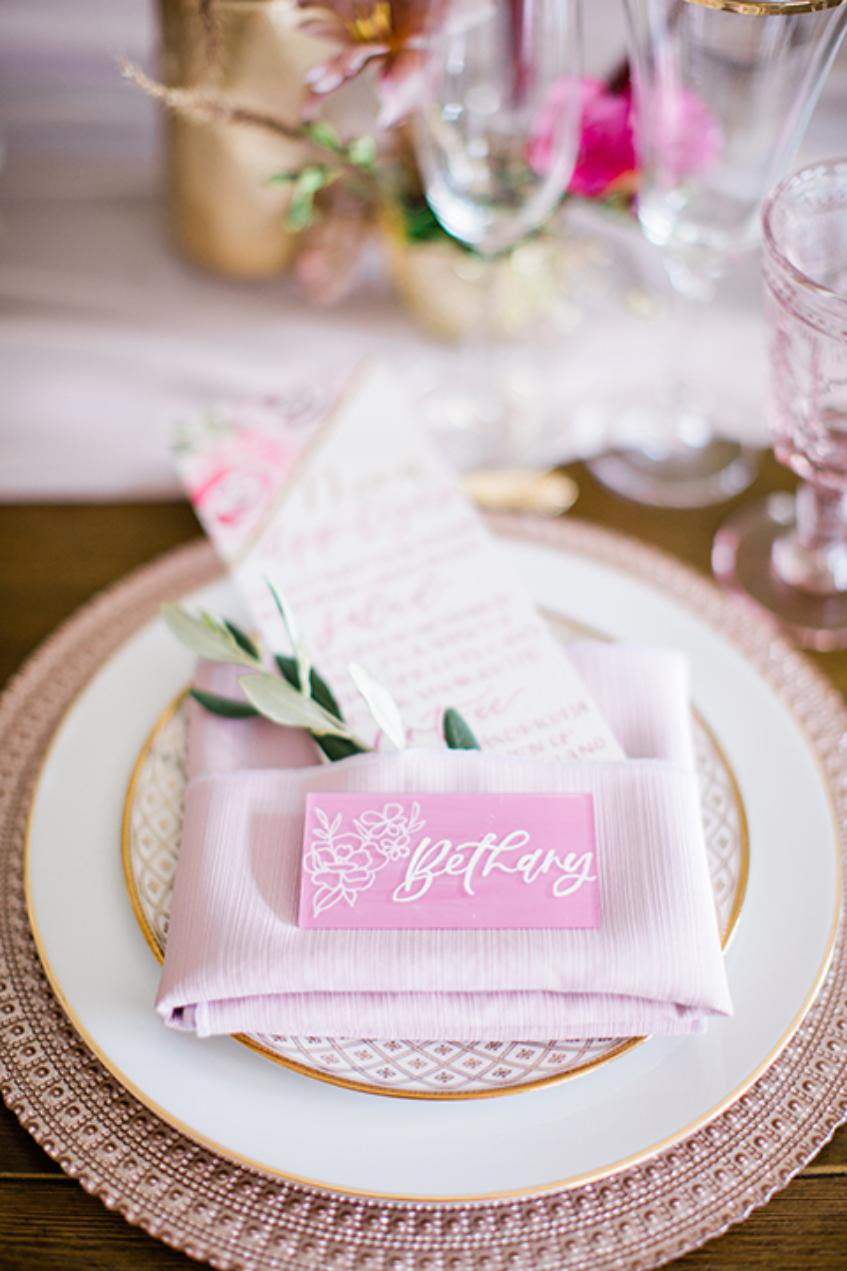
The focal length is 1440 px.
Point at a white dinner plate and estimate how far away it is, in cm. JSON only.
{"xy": [403, 1127], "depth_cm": 43.0}
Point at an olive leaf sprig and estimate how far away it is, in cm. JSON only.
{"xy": [293, 685], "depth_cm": 50.3}
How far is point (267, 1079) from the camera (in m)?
0.44
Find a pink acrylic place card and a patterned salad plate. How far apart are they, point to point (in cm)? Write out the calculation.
Pink acrylic place card: at (449, 860), depth ≈ 44.8 cm
Patterned salad plate: at (404, 1056), depth ≈ 44.2 cm
Difference across the image ≈ 6.1 cm
Depth difference = 44.8 − 44.2 = 0.6 cm
Total distance = √(difference across the image² + depth difference²) = √(6.1² + 0.6²) = 6.1 cm
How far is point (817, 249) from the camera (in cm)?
54.0
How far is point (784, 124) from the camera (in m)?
0.58
